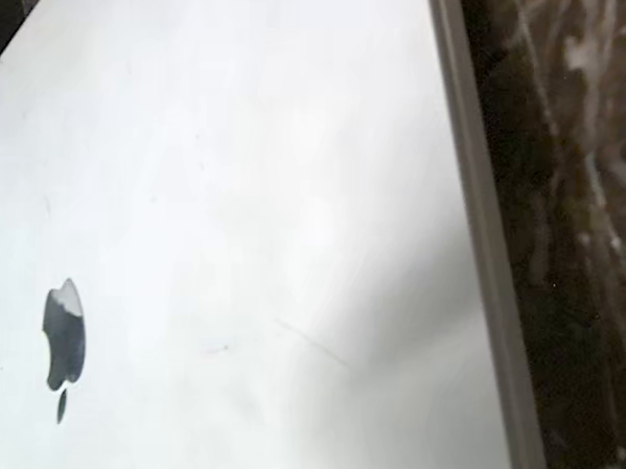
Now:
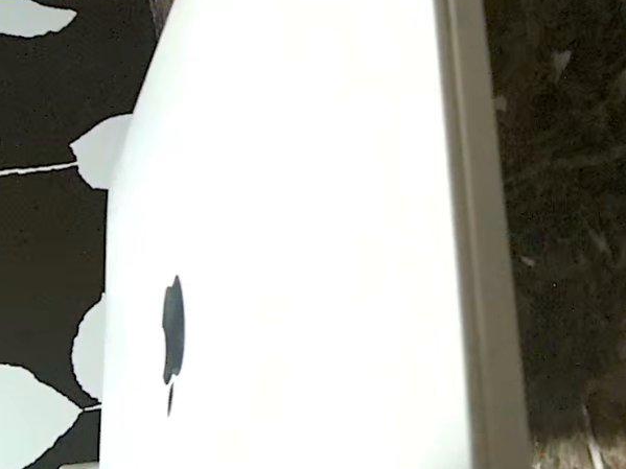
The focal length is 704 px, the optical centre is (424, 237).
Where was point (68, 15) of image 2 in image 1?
out of view
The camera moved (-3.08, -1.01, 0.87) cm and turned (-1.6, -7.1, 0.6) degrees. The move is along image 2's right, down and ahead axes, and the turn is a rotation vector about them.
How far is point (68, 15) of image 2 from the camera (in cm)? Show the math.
Match in image 1: out of view, so can't triangulate
Depth ~ 75.9 cm
